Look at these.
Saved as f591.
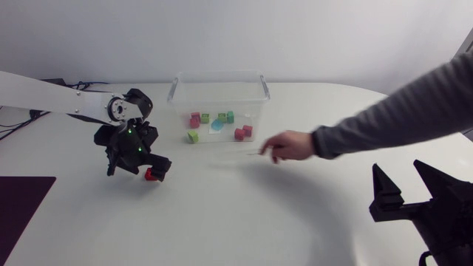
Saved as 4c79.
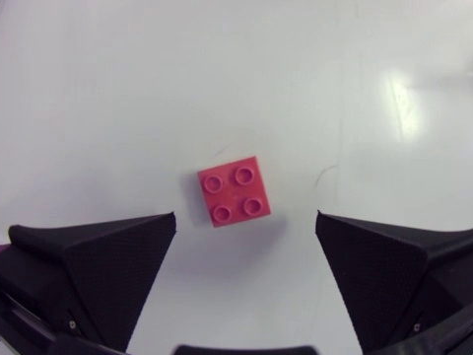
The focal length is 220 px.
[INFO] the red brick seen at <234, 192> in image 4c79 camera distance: 12 centimeters
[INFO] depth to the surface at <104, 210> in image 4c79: 15 centimeters
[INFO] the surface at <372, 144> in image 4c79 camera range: 12 centimeters
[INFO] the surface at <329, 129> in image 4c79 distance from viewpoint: 13 centimeters
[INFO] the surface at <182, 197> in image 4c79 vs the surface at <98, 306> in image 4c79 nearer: the surface at <98, 306> in image 4c79
